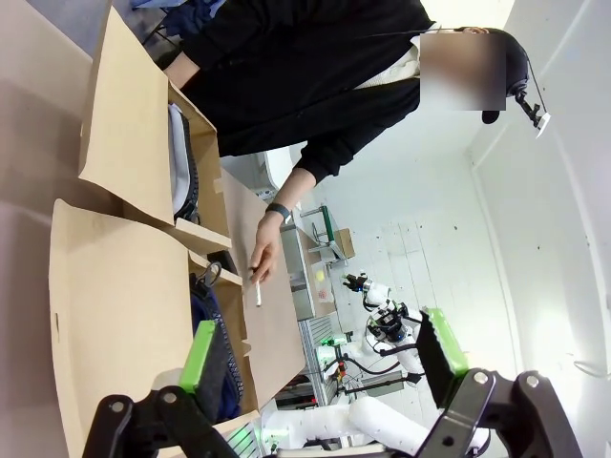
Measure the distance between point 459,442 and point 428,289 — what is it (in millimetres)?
3291

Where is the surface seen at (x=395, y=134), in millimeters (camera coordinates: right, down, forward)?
(806, -893, 2942)

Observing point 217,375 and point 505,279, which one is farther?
point 505,279

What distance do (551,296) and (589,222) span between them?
0.79m

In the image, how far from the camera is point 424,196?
10.940 ft

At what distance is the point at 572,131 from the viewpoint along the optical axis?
1547 millimetres

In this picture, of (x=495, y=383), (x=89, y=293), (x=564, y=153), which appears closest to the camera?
(x=495, y=383)

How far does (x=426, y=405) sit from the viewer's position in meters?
3.04

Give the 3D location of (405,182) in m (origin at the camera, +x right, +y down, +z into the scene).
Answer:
(1.016, -0.523, 3.410)

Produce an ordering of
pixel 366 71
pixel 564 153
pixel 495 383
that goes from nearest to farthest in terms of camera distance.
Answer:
pixel 495 383
pixel 366 71
pixel 564 153

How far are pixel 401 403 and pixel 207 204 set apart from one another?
3257 millimetres

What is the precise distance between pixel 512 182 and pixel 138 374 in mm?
2964

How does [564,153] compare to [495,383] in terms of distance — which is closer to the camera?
[495,383]

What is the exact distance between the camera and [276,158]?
5.032ft

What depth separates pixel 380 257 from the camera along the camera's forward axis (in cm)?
327.9

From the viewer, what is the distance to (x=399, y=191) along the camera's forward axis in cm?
340.2

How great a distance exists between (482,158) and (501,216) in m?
0.58

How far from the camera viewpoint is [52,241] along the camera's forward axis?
9.24 inches

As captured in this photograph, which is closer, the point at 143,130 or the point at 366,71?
the point at 143,130

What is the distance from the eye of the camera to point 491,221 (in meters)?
3.07

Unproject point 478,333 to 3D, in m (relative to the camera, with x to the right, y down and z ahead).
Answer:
(1.657, 0.952, 2.940)

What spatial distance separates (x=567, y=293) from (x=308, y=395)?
1950 millimetres

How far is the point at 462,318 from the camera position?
3002 millimetres
